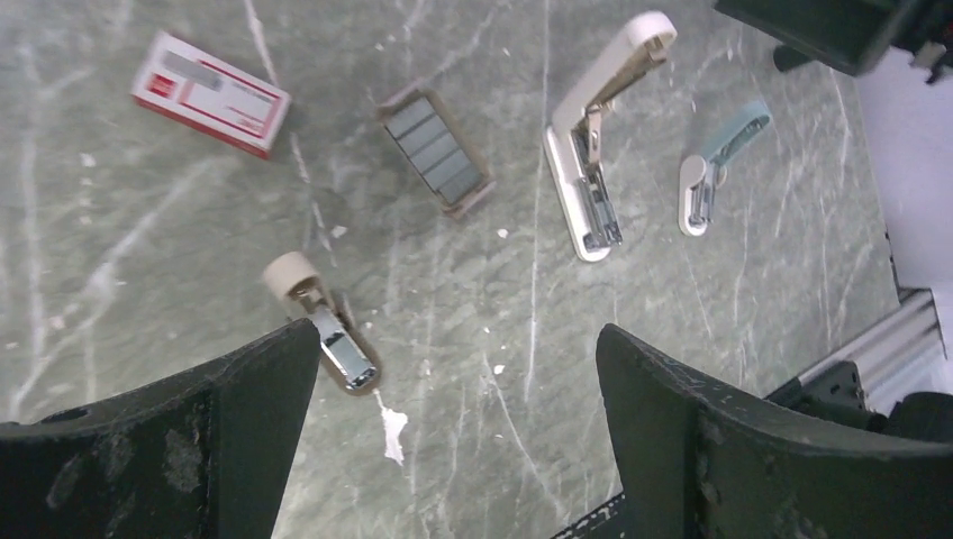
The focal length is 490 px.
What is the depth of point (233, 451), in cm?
9.6
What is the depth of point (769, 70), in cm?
47.4
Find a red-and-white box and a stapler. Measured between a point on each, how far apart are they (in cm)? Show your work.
Red-and-white box: pixel (190, 87), depth ≈ 25.1 cm
Stapler: pixel (702, 173), depth ≈ 39.4 cm
Difference in the image plane ≈ 33.5 cm
Depth difference = 39.4 - 25.1 = 14.3 cm
Distance = √(difference in the image plane² + depth difference²) = √(33.5² + 14.3²) = 36.4 cm
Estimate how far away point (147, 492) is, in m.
0.071
